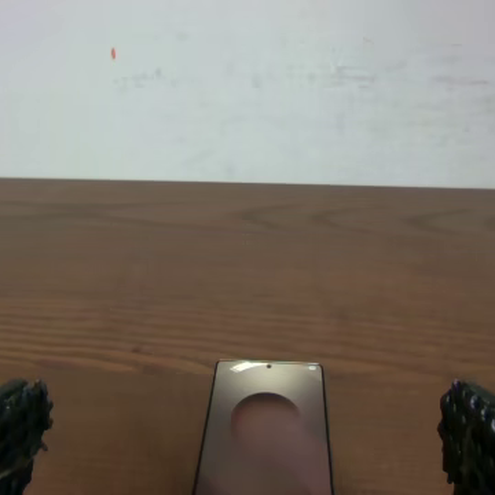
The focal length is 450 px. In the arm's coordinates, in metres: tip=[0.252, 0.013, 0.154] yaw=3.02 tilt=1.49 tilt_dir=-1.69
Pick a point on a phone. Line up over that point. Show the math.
Phone: pixel (264, 453)
Spot straight below the gripper: below the image
Error right in the image ≈ 0.014 m
Error up in the image ≈ 0.102 m
Image right, in the arm's axes = (cos(yaw), sin(yaw)) = (cos(3.02), sin(3.02)) = (-0.993, 0.121)
Image up, in the arm's axes = (-sin(yaw), cos(yaw)) = (-0.121, -0.993)
Move = error right * image right + error up * image up = 0.014 * (-0.993, 0.121) + 0.102 * (-0.121, -0.993) = (-0.026, -0.100) m
Target = tip + move = (0.252, 0.013) + (-0.026, -0.100) = (0.226, -0.087) m
Length of the move = sqrt((-0.026)^2 + (-0.100)^2) = 0.103 m
Already lined up (within 0.02 m)? 0.103 >= 0.02, so no
